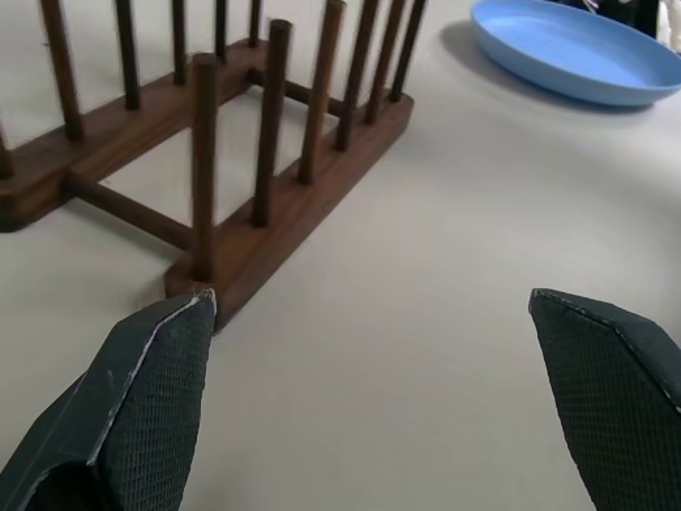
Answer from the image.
Q: What depth does the camera see the blue plate near (581, 51) at? Use centimeters. No need to be exact.
A: 51 cm
Q: What depth does the camera see the spot at (132, 187) at? Use centimeters. No need to be exact.
A: 24 cm
Q: What depth does the camera see the spot at (48, 125) at? Use centimeters. No need to be exact.
A: 27 cm
Q: What depth does the camera see the spot at (176, 447) at? Use centimeters. No need to be exact.
A: 8 cm
